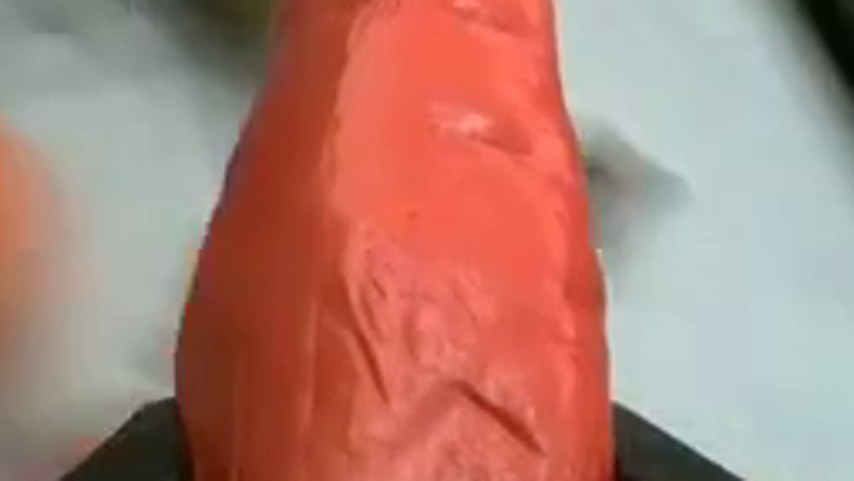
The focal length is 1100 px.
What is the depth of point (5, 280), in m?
0.218
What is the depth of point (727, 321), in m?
0.299
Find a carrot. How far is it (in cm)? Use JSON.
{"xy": [388, 348], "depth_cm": 8.8}
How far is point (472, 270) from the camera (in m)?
0.093
